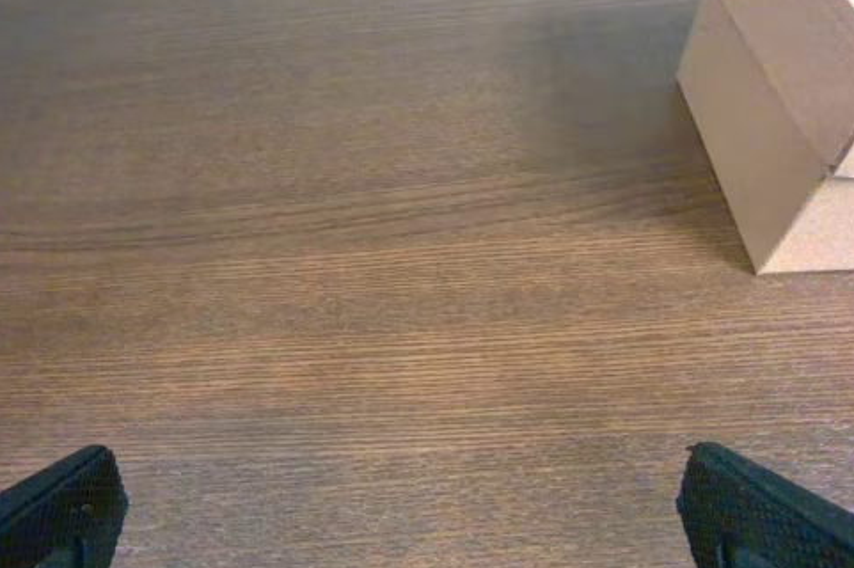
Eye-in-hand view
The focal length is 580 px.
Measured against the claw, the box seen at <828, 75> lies right.
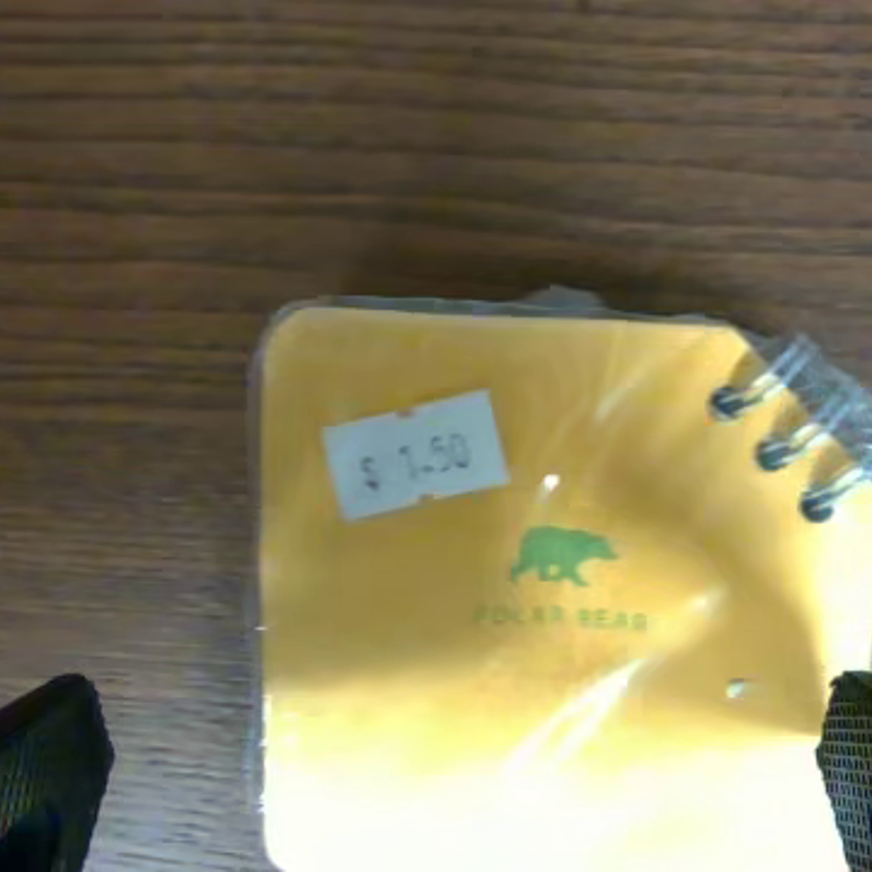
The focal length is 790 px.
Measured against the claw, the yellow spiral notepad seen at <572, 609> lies right.
